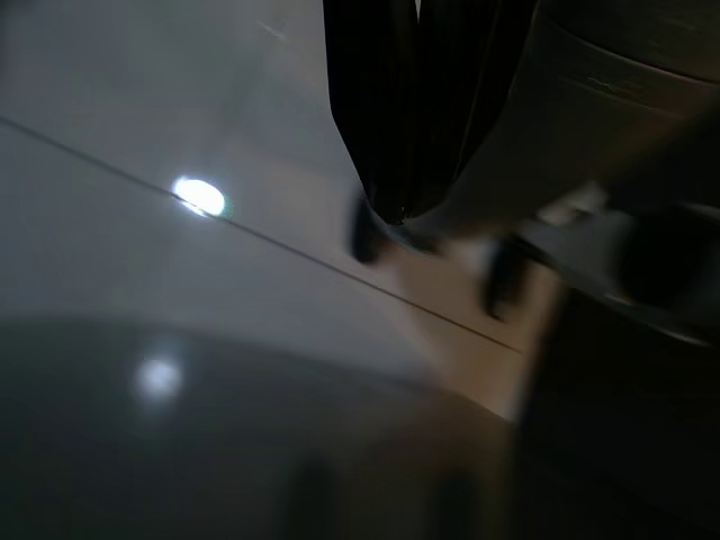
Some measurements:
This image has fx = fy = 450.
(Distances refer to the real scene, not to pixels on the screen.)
How far is the spot at (363, 262) to the spot at (491, 261)? 21.1 centimeters
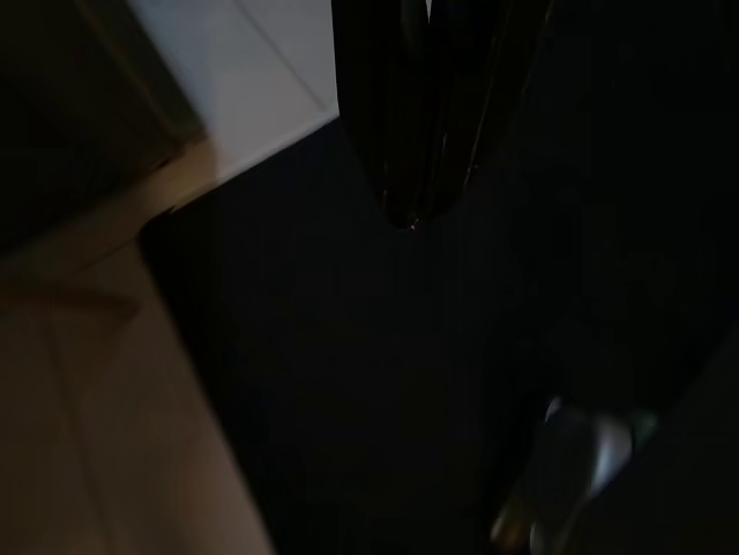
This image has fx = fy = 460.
How far is the spot at (161, 163) to the spot at (582, 460)? 78.8 centimeters
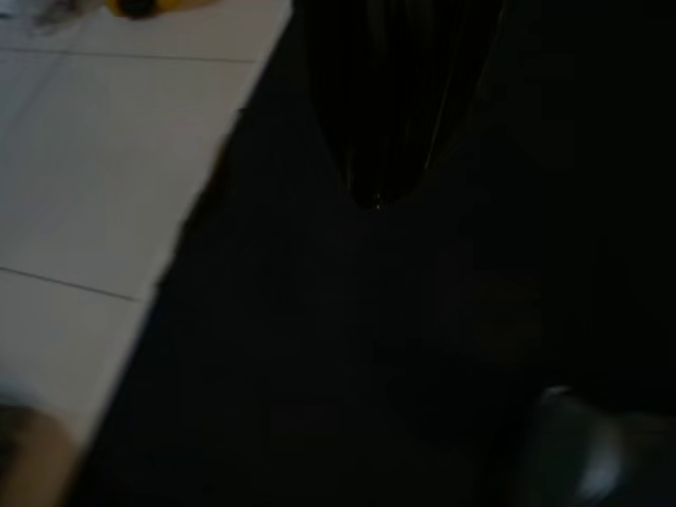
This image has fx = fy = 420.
How far is the spot at (429, 149) to the spot at (381, 199)? 1.8 centimeters
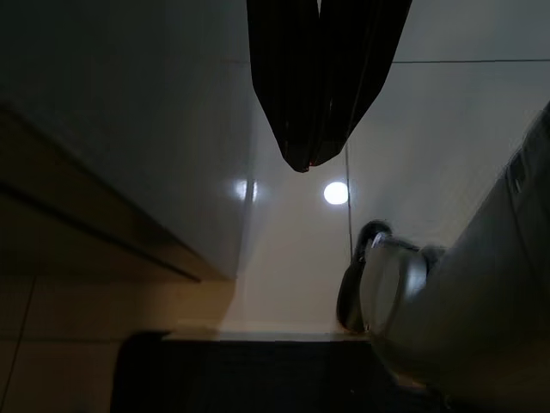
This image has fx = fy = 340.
How far is the spot at (241, 273) to the spot at (393, 280)? 38.6 centimeters
